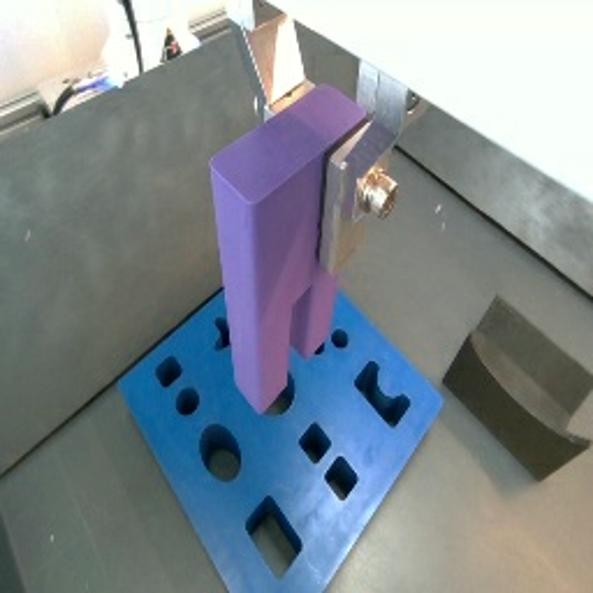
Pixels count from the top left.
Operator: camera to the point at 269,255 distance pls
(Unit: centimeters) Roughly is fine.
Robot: roughly 12 cm
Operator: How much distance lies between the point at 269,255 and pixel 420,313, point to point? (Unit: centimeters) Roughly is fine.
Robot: roughly 39 cm
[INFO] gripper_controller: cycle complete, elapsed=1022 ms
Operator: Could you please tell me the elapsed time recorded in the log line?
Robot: The log line records an elapsed time of 1022 ms.
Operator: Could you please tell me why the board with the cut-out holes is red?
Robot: The board with the cut-out holes is actually blue, not red.
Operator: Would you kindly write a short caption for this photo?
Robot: Gripper holding a block above a board
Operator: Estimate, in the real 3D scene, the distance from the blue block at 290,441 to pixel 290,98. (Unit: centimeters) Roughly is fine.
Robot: roughly 25 cm
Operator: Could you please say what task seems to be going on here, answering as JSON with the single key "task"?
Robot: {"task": "inserting a held block into a matching hole in a board"}
